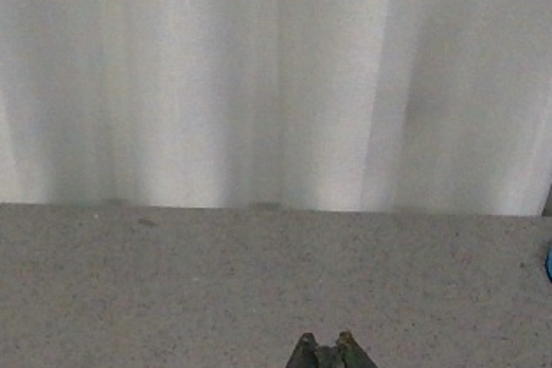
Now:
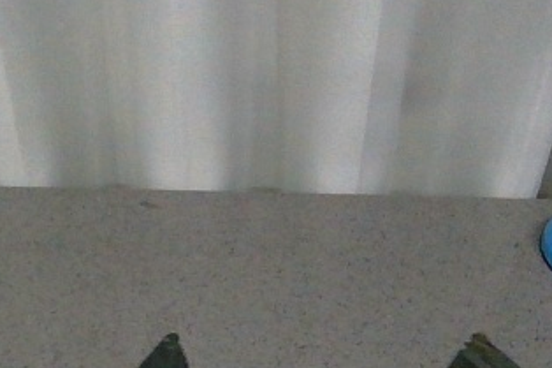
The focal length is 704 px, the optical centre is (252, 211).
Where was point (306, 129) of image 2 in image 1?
[308, 145]
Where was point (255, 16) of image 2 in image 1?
[256, 31]
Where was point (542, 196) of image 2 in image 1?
[548, 214]
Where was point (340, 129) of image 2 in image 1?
[342, 146]
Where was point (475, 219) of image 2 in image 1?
[480, 237]
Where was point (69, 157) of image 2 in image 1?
[66, 173]
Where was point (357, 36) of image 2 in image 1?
[360, 52]
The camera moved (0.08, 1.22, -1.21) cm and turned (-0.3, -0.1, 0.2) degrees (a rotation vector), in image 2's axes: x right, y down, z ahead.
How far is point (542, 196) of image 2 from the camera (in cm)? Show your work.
Same point in image 1: (548, 214)
Lens distortion: small
With the camera's turn undone = (548, 214) rotated by (0.3, 0.1, -0.2) degrees = (549, 209)
Shift in y = 209 - 196 = 13 px
Pixels from centre = 209 - 211 = -2 px
Depth = (focal length * move down - pixels from centre * move ahead) / shift = (704 * 1.22 - (-2) * (-1.21)) / 13 = (858.88 - 2.42) / 13 = 856.46 / 13 = 65.9 cm
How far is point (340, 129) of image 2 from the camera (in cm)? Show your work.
Same point in image 1: (342, 146)
Lens distortion: small
With the camera's turn undone = (342, 146) rotated by (0.3, 0.1, -0.2) degrees = (343, 142)
Shift in y = 142 - 129 = 13 px
Pixels from centre = 142 - 211 = -69 px
Depth = (focal length * move down - pixels from centre * move ahead) / shift = (704 * 1.22 - (-69) * (-1.21)) / 13 = (858.88 - 83.49) / 13 = 775.39 / 13 = 59.6 cm
